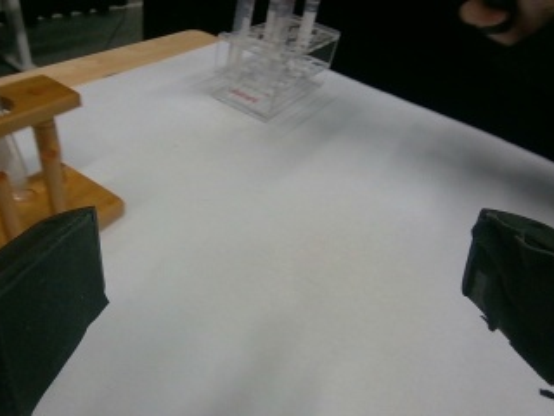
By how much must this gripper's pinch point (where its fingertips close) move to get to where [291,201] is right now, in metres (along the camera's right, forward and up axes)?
(0.011, 0.217, 0.013)

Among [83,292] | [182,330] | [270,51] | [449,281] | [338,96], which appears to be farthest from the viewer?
[338,96]

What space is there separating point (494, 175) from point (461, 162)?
0.037 metres

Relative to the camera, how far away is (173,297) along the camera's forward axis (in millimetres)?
234

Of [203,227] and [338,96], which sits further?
[338,96]

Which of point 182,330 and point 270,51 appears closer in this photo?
point 182,330

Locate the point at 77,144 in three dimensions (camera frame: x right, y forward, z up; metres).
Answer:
(-0.178, 0.322, 0.056)

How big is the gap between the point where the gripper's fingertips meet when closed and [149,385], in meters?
0.133

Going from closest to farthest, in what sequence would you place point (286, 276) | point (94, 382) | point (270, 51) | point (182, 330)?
point (94, 382) < point (182, 330) < point (286, 276) < point (270, 51)

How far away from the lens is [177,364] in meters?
0.203

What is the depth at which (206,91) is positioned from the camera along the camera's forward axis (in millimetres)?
452

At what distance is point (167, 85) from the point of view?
44.0 cm

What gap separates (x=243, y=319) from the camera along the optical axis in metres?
0.234

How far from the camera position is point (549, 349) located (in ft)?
0.237

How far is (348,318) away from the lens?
9.98 inches

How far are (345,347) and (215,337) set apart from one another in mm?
81

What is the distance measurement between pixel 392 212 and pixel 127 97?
0.984ft

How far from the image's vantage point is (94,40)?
75.93 inches

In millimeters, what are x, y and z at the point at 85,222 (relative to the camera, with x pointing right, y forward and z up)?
(-41, 77, -3)

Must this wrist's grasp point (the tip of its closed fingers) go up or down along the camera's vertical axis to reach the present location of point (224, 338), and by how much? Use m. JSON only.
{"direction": "down", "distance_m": 0.070}

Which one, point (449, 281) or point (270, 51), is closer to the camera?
point (449, 281)

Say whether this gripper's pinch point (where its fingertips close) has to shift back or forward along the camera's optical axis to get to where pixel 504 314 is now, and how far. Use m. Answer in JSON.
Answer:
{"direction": "back", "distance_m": 0.033}

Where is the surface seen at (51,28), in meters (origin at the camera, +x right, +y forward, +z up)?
(-1.222, 1.932, 0.970)

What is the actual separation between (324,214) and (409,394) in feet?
0.499

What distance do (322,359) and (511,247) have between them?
0.561 ft

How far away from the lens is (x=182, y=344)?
0.697 ft

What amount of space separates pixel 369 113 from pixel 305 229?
0.841ft
